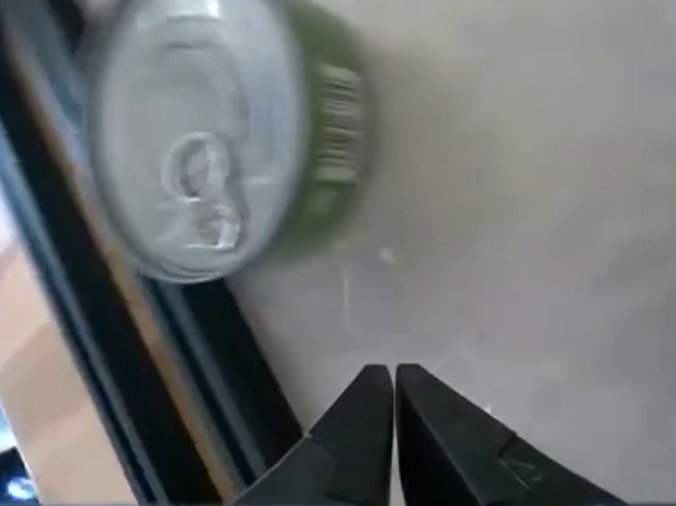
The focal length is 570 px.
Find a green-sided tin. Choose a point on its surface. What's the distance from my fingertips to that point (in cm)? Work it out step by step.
Where the fingertips would meet: at (393, 388), depth ≈ 11.0 cm
Green-sided tin: at (226, 81), depth ≈ 14.3 cm
Ahead = object depth - fingertip depth = 14.3 - 11.0 = 3.3 cm
Right of the fingertips ≈ -3.9 cm
Down from the fingertips ≈ -7.1 cm
Distance = √(ahead² + right² + down²) = √(3.3² + (-3.9)² + (-7.1)²) = 8.7 cm
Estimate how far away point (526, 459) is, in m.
0.068
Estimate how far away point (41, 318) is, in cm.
26.7
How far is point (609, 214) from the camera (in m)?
0.130
